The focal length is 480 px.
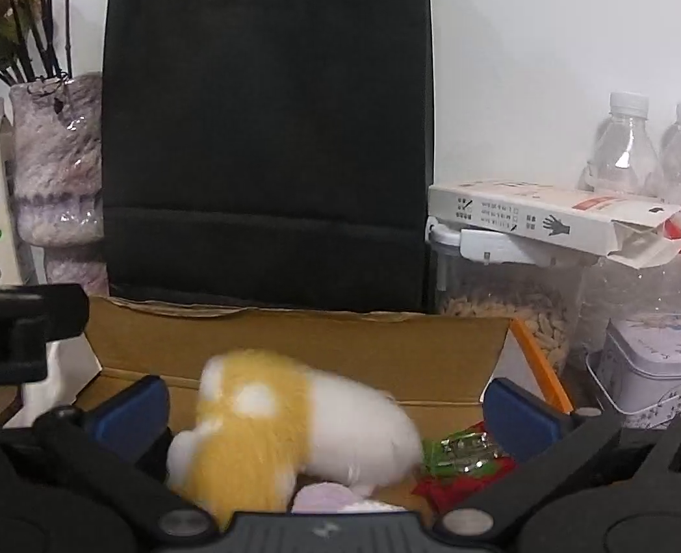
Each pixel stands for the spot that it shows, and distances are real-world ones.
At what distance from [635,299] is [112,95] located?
1.435ft

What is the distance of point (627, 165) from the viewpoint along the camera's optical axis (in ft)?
1.045

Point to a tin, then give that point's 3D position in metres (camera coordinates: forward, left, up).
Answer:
(665, 370), at (0.254, -0.208, -0.061)

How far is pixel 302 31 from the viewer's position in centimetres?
27.5

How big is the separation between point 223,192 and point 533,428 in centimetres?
27.4

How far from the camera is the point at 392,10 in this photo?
251mm

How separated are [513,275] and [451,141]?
139mm

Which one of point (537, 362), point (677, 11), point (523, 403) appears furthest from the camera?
point (677, 11)

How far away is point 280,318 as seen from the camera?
1.027ft

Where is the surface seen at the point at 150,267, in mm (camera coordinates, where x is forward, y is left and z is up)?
(356, 148, 7)

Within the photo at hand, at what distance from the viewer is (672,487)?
5.5 cm

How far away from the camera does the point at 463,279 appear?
0.317 meters

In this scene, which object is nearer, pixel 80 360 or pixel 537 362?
pixel 537 362

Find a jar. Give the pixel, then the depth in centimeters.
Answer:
[509, 312], 31.1 centimeters

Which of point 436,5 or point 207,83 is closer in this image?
point 207,83

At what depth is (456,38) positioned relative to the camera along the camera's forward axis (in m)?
0.353

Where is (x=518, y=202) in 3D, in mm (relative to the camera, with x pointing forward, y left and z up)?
(270, -105, 43)

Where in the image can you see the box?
(301, 351)

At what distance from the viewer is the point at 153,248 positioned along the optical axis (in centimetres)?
35.1

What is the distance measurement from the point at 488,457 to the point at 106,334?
0.920 ft
